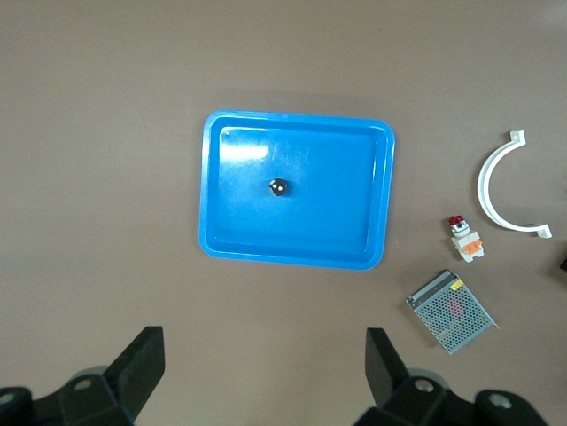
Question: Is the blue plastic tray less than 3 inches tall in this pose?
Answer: yes

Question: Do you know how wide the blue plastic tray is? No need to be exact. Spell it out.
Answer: thirteen inches

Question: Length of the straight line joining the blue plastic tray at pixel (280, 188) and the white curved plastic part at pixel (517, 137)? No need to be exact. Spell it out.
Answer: seventeen inches

